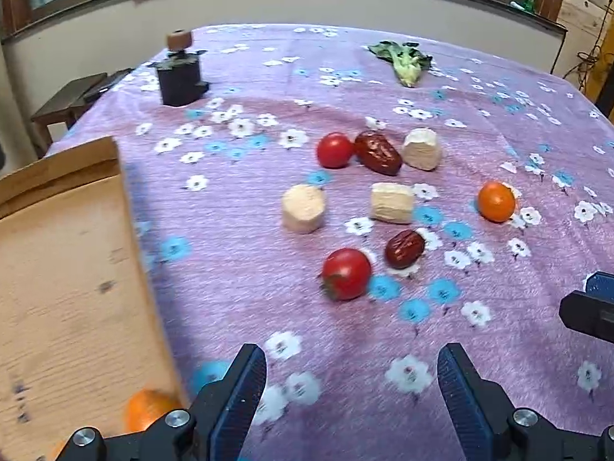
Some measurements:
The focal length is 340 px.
Query: Tell me if the dark red tomato seen at [347, 268] would slide into a 4.6 cm opening without touching the sides.
Result: yep
Query: Let me know the depth of the red date seen at [403, 251]. Report lengths in centimetres.
Result: 22.2 cm
